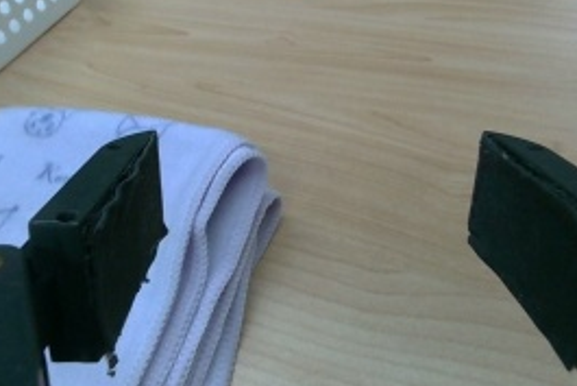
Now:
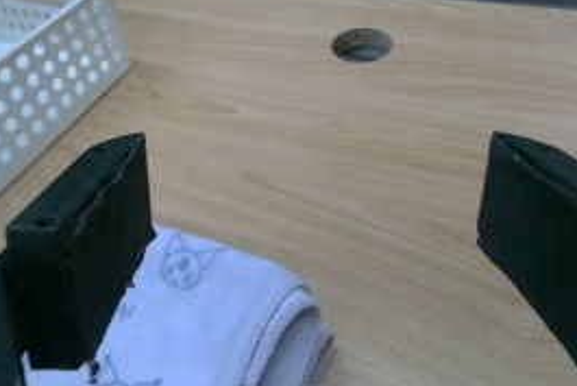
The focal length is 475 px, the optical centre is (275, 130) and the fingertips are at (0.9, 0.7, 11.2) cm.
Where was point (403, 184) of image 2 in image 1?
[347, 83]
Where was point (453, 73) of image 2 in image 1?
out of view
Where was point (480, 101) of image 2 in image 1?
[418, 14]
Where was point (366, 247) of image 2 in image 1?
[312, 135]
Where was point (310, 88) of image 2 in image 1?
[258, 11]
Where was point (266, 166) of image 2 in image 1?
[217, 76]
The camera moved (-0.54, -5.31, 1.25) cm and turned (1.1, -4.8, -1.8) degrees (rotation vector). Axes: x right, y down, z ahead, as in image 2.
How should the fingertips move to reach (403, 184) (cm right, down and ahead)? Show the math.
Same point in image 1: (347, 83)
Lens distortion: small
Without the rotation = (347, 83) rotated by (-1.1, 4.8, 1.8) degrees = (389, 94)
Parallax in y = 94 - 184 = -90 px
Pixels from centre = 94 - 130 = -36 px
Depth = (focal length * move down - pixels from centre * move ahead) / parallax = (475 * (-5.31) - (-36) * 1.25) / (-90) = (-2522.25 - (-45)) / (-90) = -2477.25 / (-90) = 27.5 cm
Right of the camera = (x - centre x) * depth / focal length = (403 - 275) * 27.5 / 475 = 7.4 cm
Down from the camera = (y - centre y) * depth / focal length = (184 - 130) * 27.5 / 475 = 3.1 cm
From the fingertips = (right, down, depth) - fingertips = (7.4, 3.1, 27.5) - (0.9, 0.7, 11.2) = (6.5, 2.4, 16.3) cm
Would closing now pinch that exact spot? no
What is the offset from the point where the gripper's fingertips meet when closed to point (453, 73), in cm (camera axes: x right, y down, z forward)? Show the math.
Same point in image 1: out of view, so can't triangulate
Depth ~ 34.4 cm
Right of the camera = (x - centre x) * depth / focal length = (453 - 275) * 34.4 / 475 = 12.9 cm
Down from the camera = (y - centre y) * depth / focal length = (73 - 130) * 34.4 / 475 = -4.1 cm
From the fingertips = (right, down, depth) - fingertips = (12.9, -4.1, 34.4) - (0.9, 0.7, 11.2) = (12.0, -4.8, 23.2) cm
Would closing now pinch that exact spot? no
